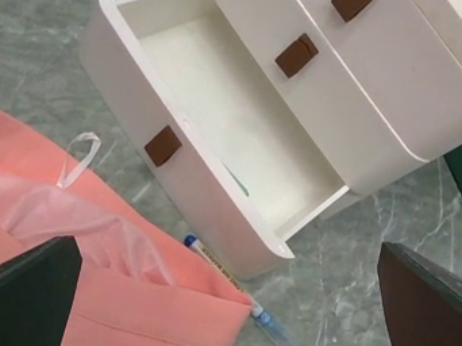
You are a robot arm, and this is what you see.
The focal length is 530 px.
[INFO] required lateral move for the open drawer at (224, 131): Left.
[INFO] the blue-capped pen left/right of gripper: Right.
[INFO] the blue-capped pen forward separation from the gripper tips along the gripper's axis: 5 inches.
